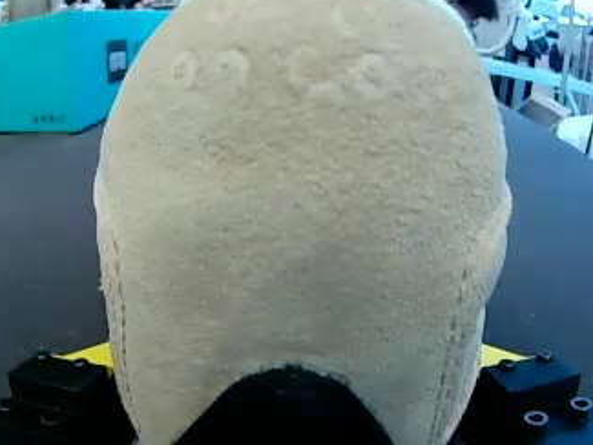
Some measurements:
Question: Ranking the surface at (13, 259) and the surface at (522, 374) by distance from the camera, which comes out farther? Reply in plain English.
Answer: The surface at (13, 259), I'd say.

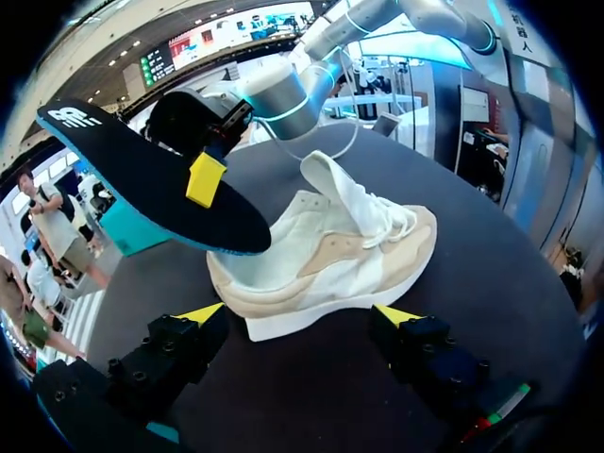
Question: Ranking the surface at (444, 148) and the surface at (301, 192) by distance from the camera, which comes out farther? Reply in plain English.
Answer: The surface at (444, 148), I'd say.

